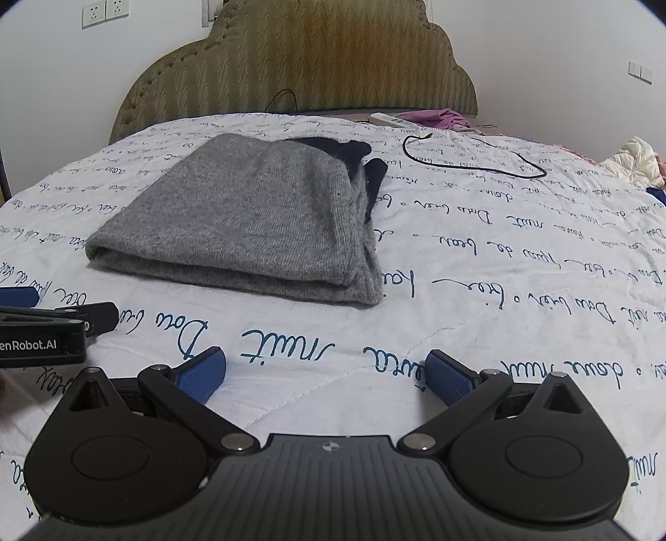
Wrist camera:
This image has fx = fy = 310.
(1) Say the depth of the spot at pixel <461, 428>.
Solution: 2.4 inches.
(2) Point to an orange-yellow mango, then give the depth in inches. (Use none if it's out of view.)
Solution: none
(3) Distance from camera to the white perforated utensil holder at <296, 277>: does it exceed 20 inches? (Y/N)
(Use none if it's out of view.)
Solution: none
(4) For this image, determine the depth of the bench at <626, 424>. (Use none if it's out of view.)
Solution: none
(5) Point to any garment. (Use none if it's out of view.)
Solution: <249, 225>
